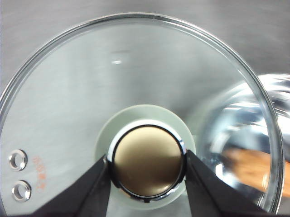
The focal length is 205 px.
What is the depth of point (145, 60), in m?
0.406
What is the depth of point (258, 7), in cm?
42.3
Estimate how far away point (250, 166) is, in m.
0.307
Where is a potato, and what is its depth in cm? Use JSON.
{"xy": [253, 167], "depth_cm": 30.6}
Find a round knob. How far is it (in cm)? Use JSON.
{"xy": [148, 162], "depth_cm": 9.3}
